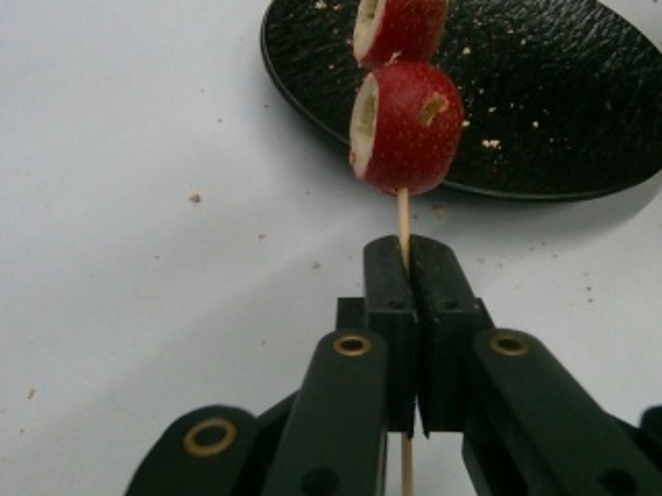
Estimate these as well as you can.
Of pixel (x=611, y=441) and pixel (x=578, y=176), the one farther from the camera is pixel (x=578, y=176).
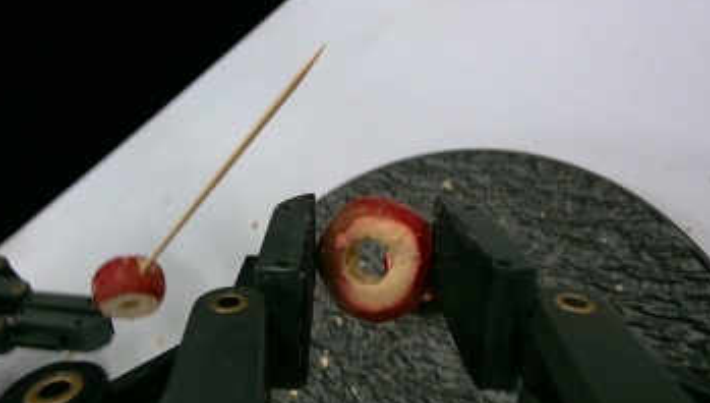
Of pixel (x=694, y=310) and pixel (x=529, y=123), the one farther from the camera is pixel (x=529, y=123).
